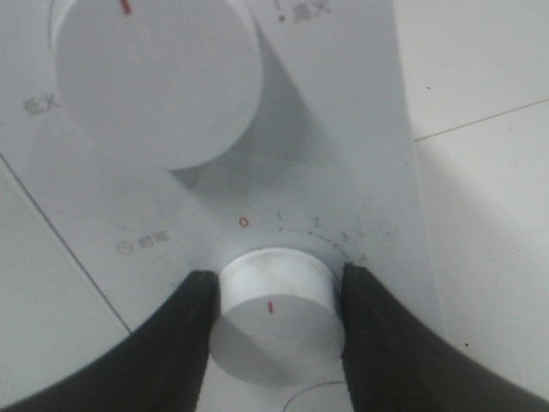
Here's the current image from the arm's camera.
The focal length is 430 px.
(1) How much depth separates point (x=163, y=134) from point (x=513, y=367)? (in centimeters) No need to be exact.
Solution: approximately 12 cm
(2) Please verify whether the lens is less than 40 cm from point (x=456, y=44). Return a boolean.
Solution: false
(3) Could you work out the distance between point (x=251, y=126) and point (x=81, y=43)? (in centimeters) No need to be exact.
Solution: approximately 4 cm
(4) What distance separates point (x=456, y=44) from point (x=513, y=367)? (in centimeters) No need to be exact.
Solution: approximately 48 cm
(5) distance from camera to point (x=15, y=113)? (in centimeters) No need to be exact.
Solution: approximately 10 cm
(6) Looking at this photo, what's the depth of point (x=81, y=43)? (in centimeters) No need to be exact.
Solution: approximately 7 cm
